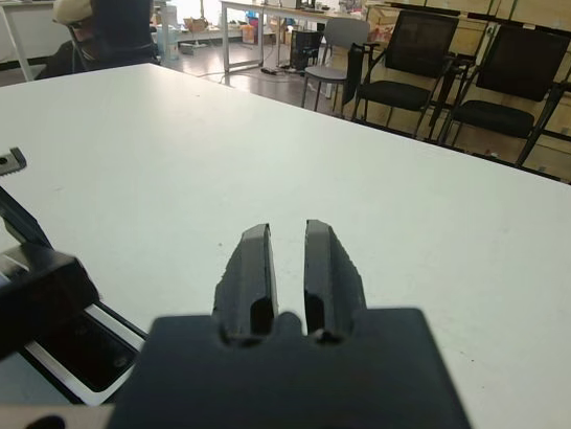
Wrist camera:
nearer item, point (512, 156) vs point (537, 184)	Point (537, 184)
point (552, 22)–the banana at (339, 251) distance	Not in the image
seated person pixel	(71, 6)
